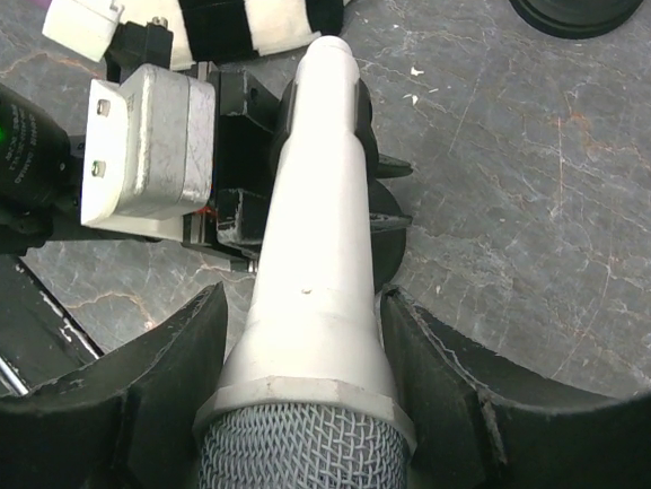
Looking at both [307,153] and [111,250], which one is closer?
[307,153]

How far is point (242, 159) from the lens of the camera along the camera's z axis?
213 millimetres

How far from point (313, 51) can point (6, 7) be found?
403 millimetres

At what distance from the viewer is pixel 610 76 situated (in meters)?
0.399

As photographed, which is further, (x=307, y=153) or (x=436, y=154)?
(x=436, y=154)

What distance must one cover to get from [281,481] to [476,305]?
12.48 inches

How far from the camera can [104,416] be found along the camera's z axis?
0.061 meters

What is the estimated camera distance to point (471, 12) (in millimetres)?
417

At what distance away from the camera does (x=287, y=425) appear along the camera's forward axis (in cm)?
9.3

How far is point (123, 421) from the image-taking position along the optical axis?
67mm

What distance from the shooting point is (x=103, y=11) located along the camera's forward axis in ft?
0.468

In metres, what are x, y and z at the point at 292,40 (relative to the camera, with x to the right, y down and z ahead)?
(-0.028, -0.173, 0.409)

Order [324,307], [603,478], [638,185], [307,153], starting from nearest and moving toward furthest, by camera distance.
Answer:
[603,478] < [324,307] < [307,153] < [638,185]

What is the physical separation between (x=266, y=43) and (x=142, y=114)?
0.985 ft

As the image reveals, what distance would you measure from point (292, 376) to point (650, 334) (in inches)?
14.42

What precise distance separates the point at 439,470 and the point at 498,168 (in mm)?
339

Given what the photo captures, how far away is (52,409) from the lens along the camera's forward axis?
2.03 inches

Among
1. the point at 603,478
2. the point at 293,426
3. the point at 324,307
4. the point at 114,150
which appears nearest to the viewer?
the point at 603,478

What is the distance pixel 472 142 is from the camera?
1.309 ft

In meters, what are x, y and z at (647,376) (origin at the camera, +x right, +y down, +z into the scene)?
(0.235, 0.096, 0.362)

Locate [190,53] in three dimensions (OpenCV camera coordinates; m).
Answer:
(-0.115, -0.161, 0.405)

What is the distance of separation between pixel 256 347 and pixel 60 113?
0.417 m
